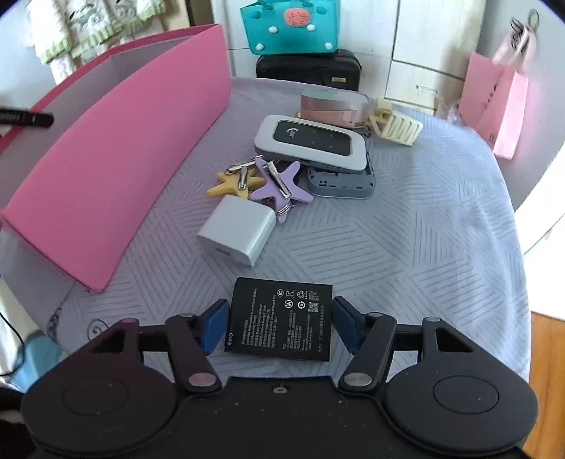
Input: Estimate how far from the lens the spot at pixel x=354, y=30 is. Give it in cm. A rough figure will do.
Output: Looks like 72 centimetres.
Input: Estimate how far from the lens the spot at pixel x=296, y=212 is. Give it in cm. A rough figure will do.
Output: Looks like 20 centimetres.
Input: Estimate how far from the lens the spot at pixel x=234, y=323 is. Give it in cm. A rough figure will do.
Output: Looks like 13 centimetres.
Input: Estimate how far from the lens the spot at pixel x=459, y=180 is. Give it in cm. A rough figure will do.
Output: Looks like 22 centimetres.
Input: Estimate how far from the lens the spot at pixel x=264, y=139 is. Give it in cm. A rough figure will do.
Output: Looks like 21 centimetres.
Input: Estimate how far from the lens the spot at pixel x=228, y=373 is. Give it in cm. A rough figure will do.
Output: Looks like 13 centimetres.
